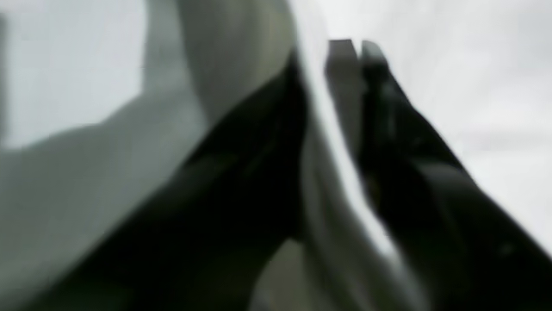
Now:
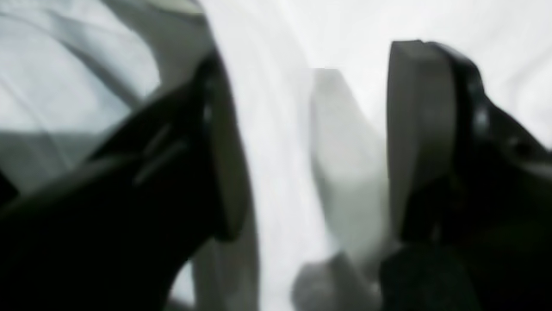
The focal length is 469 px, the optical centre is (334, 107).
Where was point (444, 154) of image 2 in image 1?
moved
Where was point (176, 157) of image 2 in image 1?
on the gripper
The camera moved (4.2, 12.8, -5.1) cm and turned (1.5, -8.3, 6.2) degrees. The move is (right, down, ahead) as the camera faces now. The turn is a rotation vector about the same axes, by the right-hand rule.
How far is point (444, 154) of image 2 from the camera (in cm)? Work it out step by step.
In image 1: it moved, so can't triangulate
Estimated depth ≈ 8.5 cm
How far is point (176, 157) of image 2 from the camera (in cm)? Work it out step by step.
In image 1: it moves with the camera, so can't triangulate
Estimated depth ≈ 8.0 cm
